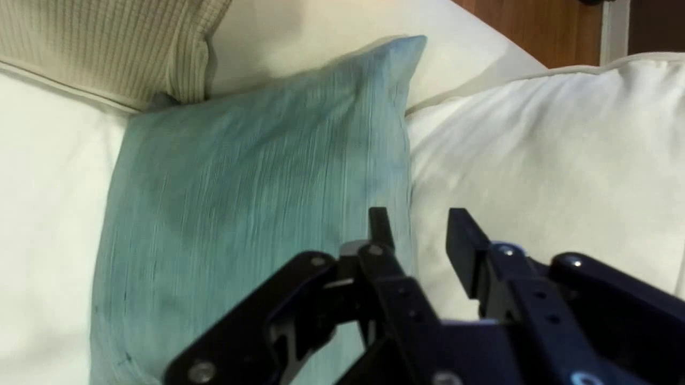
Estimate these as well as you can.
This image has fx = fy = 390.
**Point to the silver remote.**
no silver remote in view

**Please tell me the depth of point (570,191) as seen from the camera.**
308 millimetres

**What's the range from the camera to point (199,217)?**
362 millimetres

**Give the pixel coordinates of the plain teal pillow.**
(257,214)

